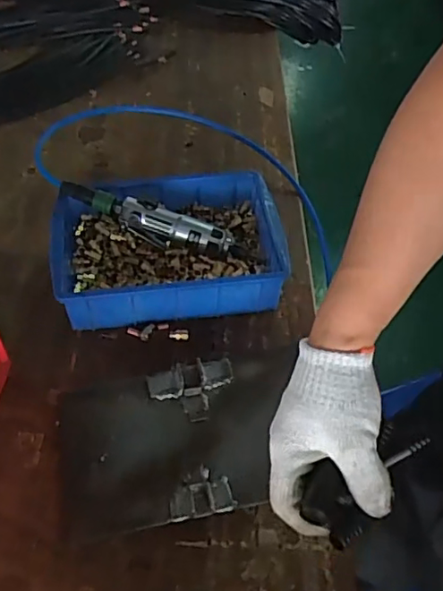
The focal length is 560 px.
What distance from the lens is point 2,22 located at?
3.582 feet

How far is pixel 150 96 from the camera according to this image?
1006 mm

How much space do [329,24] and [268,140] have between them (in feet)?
1.705

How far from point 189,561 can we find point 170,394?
17.8 cm

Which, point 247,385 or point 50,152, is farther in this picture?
point 50,152

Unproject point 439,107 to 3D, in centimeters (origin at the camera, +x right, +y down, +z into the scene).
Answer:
(15.3, -13.1, 39.3)

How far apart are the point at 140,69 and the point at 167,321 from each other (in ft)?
1.999

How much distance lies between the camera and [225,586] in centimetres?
54.6

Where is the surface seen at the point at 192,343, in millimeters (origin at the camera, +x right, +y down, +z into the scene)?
(-37, 61, 709)

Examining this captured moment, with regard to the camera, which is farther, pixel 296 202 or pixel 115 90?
pixel 115 90

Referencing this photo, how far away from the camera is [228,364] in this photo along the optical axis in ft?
2.230

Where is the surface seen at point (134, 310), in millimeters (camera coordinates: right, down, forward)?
(-108, 18, 689)

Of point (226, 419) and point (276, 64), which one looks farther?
point (276, 64)

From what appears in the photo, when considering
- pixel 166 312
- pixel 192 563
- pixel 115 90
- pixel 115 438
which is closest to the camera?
pixel 192 563

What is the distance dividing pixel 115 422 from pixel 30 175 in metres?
0.454

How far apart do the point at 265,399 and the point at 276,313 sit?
139mm

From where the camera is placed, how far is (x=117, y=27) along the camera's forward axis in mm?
1107

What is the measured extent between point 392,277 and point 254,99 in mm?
732

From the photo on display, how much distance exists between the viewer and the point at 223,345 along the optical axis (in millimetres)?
714

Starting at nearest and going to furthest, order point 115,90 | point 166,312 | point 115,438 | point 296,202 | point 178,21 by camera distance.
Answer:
point 115,438 < point 166,312 < point 296,202 < point 115,90 < point 178,21

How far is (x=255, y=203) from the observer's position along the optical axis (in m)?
0.800

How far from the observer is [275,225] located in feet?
2.435

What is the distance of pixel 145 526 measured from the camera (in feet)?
1.850
